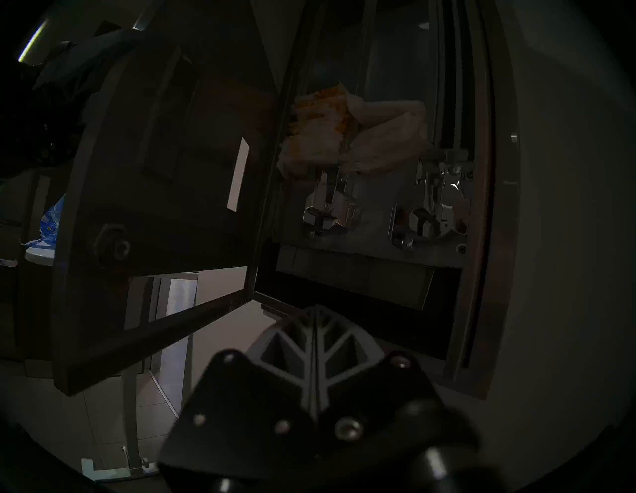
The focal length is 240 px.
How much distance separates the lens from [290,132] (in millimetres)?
372

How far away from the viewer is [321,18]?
1.358 ft

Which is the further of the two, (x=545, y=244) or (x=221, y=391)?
(x=545, y=244)

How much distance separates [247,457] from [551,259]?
267 millimetres

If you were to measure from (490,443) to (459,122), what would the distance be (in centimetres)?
32.6

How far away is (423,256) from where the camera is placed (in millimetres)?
223

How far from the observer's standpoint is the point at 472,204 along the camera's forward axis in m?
0.189

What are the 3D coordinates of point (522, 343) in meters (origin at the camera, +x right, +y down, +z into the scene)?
(0.189, 0.090, 0.186)

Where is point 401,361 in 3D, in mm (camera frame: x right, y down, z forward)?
(28, 37, 74)

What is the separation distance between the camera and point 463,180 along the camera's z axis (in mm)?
205

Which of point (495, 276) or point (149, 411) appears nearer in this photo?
point (495, 276)

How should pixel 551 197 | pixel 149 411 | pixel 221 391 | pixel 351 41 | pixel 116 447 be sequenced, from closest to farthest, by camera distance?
pixel 221 391, pixel 551 197, pixel 351 41, pixel 116 447, pixel 149 411

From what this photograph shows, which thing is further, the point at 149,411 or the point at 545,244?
the point at 149,411

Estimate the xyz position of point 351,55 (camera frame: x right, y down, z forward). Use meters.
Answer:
(0.059, -0.297, 0.346)

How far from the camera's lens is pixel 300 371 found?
79 mm

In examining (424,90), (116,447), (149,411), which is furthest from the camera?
(149,411)

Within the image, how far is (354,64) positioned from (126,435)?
4.483 feet

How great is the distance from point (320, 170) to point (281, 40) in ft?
0.852

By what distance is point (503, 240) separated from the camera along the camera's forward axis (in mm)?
207

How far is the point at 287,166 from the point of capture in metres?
0.362

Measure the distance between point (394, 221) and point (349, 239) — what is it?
0.199 feet

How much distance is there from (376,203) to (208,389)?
244 mm

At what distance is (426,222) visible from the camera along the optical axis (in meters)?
0.213
